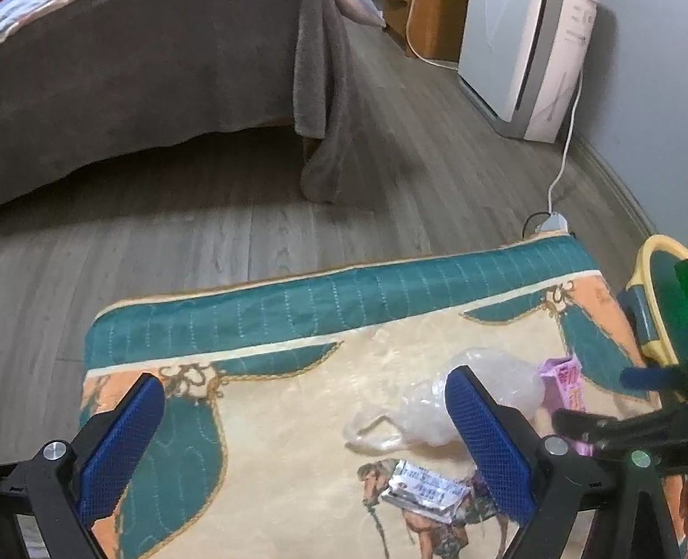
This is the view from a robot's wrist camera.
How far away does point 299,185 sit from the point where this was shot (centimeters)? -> 72.3 cm
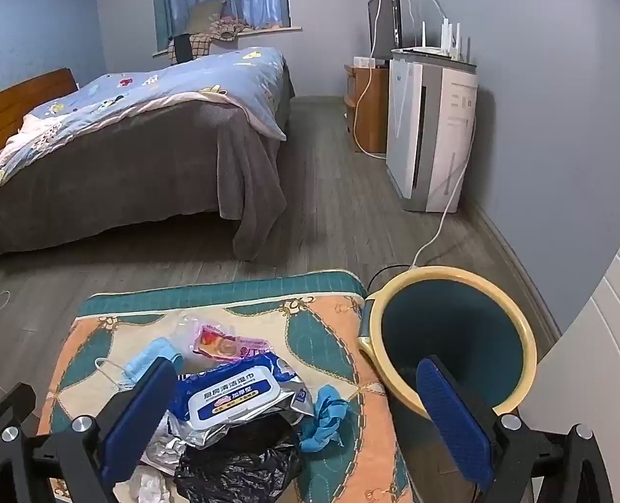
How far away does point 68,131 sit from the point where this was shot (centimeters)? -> 74.6 cm
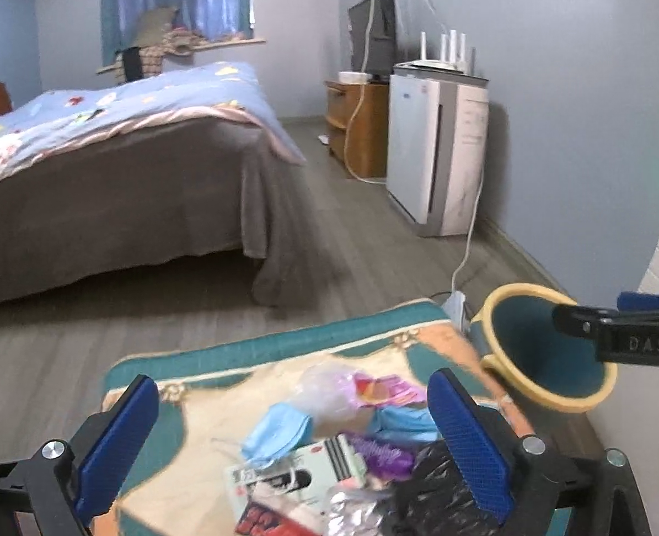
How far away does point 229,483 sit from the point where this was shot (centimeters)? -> 27.0 cm
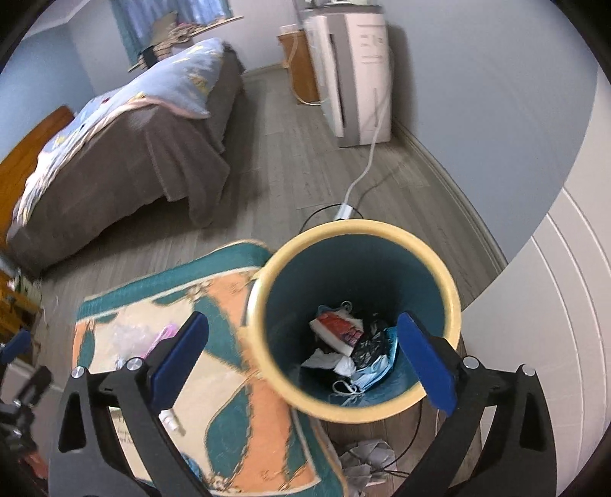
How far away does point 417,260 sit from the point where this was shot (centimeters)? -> 29.4 cm
